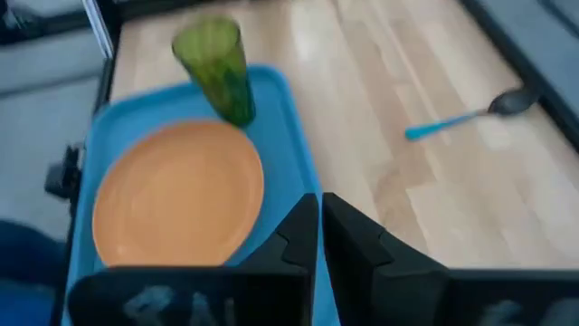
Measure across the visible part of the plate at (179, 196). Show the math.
Physical size: about 24.7 cm
Opposite edges: (98, 193), (262, 193)
Apparent size = 262 - 98 = 164 px
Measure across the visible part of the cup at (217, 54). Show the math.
Physical size: about 14.3 cm
Opposite edges: (194, 23), (253, 104)
Apparent size = sqrt((253 - 194)^2 + (104 - 23)^2) = 100 px
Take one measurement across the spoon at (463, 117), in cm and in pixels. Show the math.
Physical size: about 20.3 cm
Opposite edges: (406, 137), (537, 93)
Apparent size = sqrt((537 - 406)^2 + (137 - 93)^2) = 138 px
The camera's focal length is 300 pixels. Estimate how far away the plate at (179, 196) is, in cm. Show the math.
Distance from the camera = focal length * physical size / apparent size = 300 * 24.7 / 164 = 45.2 cm
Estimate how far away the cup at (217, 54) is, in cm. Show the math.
Distance from the camera = focal length * physical size / apparent size = 300 * 14.3 / 100 = 42.9 cm
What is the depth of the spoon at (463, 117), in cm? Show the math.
Distance from the camera = focal length * physical size / apparent size = 300 * 20.3 / 138 = 44.1 cm
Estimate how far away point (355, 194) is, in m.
0.412
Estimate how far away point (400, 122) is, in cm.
46.1
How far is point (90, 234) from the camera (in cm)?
43.0
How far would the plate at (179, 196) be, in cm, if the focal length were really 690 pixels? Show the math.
Distance from the camera = focal length * physical size / apparent size = 690 * 24.7 / 164 = 103.9 cm
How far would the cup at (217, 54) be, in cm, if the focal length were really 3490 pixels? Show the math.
Distance from the camera = focal length * physical size / apparent size = 3490 * 14.3 / 100 = 499.1 cm
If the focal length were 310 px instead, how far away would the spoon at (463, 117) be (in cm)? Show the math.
Distance from the camera = focal length * physical size / apparent size = 310 * 20.3 / 138 = 45.6 cm
